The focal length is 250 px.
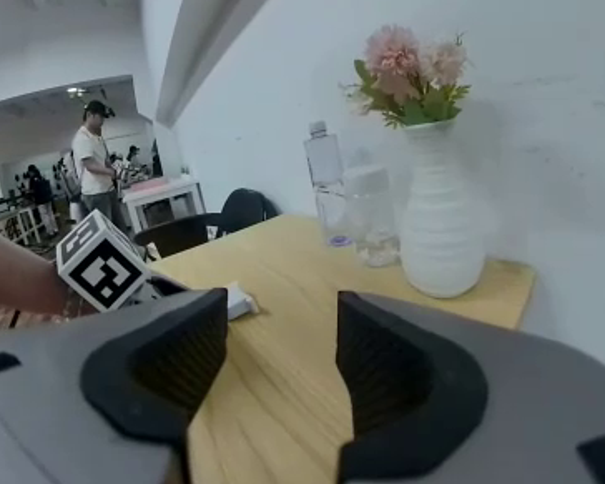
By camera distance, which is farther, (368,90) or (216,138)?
(216,138)

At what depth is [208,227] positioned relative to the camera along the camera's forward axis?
1271mm

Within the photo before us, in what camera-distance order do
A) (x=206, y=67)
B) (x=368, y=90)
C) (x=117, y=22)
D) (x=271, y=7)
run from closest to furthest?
(x=368, y=90)
(x=271, y=7)
(x=206, y=67)
(x=117, y=22)

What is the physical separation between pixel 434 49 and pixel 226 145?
1033mm

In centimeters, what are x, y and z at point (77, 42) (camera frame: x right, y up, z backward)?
(-258.0, 207.0, -157.4)

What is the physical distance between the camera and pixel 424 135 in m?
0.227

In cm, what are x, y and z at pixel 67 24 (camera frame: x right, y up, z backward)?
(-270.1, 225.8, -139.9)

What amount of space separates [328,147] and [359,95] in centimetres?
15.8

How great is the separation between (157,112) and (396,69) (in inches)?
101.74

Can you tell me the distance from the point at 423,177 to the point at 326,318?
19.9cm

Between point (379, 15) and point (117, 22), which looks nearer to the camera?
point (379, 15)

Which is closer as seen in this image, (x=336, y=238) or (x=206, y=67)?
(x=336, y=238)

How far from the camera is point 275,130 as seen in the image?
2.164ft

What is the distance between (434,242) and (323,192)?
0.236 meters

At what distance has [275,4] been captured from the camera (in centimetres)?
42.8

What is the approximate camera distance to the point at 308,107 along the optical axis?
1.672 feet

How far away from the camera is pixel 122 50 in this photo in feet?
6.364

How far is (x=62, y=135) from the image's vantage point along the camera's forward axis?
9.320ft

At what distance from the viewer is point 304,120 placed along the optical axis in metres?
0.538

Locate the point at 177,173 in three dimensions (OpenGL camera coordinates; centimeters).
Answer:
(-147.4, 74.5, -264.1)

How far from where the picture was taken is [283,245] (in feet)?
1.781

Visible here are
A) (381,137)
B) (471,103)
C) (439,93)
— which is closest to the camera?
(439,93)

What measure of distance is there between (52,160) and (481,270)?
5.191m
